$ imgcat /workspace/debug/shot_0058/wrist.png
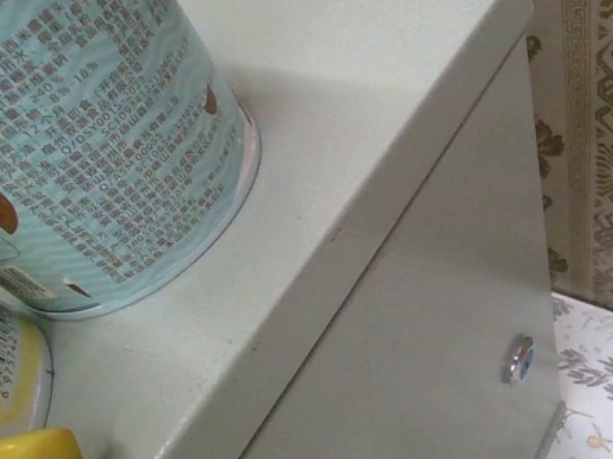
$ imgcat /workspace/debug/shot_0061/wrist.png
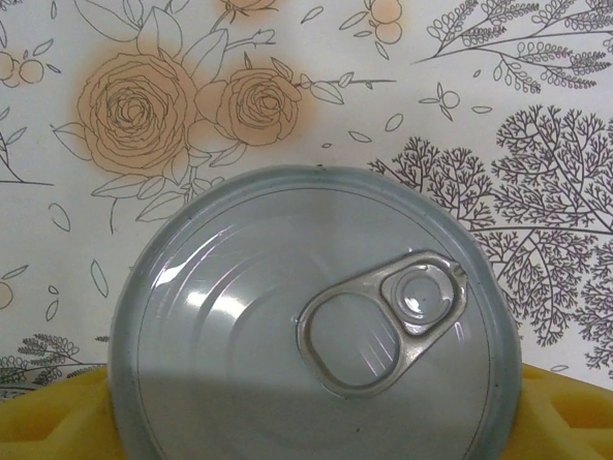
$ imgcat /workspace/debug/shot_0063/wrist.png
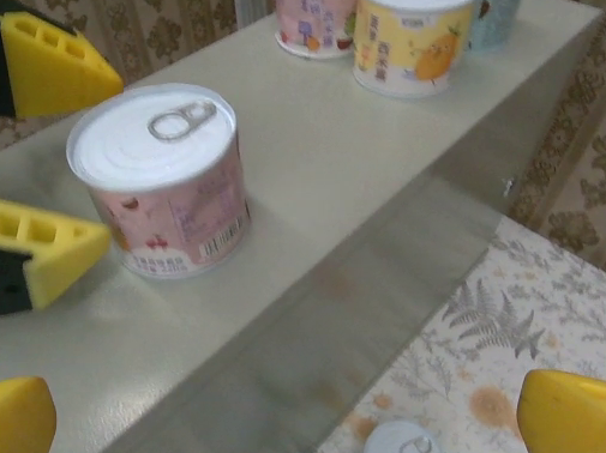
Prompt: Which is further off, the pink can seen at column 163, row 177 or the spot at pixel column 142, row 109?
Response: The spot at pixel column 142, row 109.

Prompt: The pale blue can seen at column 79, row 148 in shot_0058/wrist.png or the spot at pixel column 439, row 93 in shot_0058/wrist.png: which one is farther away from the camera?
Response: The spot at pixel column 439, row 93 in shot_0058/wrist.png.

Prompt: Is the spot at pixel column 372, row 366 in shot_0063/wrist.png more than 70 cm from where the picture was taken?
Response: Nope.

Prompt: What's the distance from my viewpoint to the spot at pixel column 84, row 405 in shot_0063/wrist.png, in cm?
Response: 18.7 cm.

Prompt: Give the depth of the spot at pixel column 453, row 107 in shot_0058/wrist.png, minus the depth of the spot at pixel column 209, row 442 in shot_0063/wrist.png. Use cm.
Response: -11.9 cm.

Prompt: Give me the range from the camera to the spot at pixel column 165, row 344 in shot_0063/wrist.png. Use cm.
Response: 20.4 cm.

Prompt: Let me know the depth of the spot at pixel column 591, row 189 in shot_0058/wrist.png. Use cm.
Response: 35.7 cm.

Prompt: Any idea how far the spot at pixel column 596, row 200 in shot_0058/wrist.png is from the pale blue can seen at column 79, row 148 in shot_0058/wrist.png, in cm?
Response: 35.7 cm.

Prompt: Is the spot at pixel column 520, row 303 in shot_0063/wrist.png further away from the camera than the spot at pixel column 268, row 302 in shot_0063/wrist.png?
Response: Yep.

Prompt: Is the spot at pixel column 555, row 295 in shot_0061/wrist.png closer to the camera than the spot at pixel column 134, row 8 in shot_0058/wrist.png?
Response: Nope.

